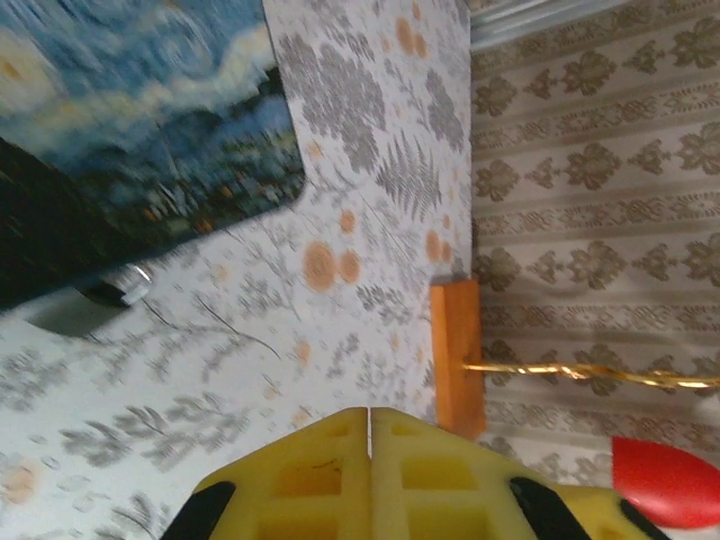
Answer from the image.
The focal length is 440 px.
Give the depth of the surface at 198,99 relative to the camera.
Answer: 16.6cm
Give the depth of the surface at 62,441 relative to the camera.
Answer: 18.9cm
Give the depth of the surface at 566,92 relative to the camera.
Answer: 64.9cm
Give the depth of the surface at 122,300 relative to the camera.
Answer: 18.8cm
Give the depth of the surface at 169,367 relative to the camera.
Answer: 23.2cm
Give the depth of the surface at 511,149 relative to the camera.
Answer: 68.4cm
